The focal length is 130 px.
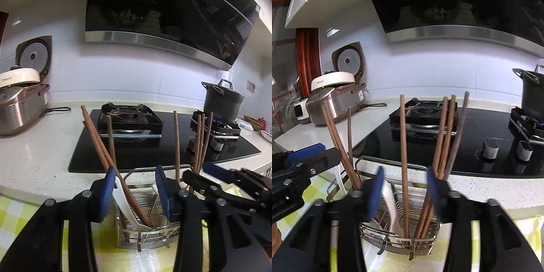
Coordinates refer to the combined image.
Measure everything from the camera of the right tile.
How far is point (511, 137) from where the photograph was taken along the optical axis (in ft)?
1.010

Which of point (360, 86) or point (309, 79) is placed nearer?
point (360, 86)

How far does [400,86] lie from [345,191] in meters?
0.677

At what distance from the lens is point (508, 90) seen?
0.516 m

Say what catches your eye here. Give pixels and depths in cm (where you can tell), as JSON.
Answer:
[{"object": "brown chopstick", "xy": [403, 159], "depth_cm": 15.0}, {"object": "white spoon", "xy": [392, 213], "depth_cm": 15.9}, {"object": "wire utensil basket", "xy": [397, 234]}]

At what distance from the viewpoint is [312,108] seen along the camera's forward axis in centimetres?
49.2

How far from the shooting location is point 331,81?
483 millimetres

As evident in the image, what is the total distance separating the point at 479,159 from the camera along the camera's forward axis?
248 millimetres

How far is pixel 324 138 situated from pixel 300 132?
1.020 feet

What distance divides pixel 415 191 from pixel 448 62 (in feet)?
2.085

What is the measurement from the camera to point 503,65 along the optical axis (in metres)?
0.464

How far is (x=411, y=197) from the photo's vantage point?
0.629 feet

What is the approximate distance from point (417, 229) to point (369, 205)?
0.381ft

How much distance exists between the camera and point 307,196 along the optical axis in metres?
0.286

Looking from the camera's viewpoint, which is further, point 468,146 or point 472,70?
point 472,70

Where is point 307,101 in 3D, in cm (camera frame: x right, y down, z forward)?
(-51.1, -18.1, 49.6)

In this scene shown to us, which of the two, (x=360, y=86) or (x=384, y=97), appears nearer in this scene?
(x=360, y=86)

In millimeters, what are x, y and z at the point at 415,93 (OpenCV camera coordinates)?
(47, -244, 716)
